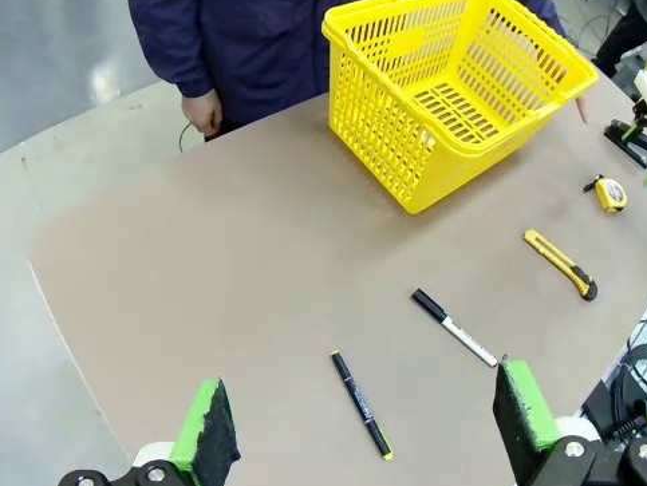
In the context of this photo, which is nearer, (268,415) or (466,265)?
(268,415)

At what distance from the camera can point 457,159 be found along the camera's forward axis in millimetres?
517

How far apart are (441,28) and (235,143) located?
36.9cm

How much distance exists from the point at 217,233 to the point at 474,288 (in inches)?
13.40

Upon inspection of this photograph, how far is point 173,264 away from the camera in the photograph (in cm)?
55.8

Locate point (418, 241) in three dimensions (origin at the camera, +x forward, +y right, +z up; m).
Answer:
(0.636, 0.127, 0.002)

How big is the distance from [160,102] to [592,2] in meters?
2.995

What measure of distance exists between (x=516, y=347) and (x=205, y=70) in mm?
653

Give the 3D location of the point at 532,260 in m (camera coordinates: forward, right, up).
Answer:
(0.658, 0.303, -0.025)

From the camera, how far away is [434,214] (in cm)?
66.4

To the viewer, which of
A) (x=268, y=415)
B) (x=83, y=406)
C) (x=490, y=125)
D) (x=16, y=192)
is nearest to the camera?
(x=268, y=415)

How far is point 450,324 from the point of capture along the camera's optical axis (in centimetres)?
57.8

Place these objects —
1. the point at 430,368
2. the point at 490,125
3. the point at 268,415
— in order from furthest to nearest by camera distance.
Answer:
the point at 490,125 > the point at 430,368 > the point at 268,415

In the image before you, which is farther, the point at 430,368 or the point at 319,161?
the point at 319,161

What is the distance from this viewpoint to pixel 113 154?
1694 mm

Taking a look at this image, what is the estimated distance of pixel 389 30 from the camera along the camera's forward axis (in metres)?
0.630

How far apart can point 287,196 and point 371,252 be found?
133 millimetres

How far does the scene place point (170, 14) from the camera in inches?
25.74

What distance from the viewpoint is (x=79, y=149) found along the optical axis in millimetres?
1682

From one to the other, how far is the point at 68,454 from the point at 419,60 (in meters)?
1.359

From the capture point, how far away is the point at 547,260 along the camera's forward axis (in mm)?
664

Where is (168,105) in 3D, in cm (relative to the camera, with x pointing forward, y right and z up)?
(184.7, -63.3, 56.0)

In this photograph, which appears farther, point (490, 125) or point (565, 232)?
point (490, 125)
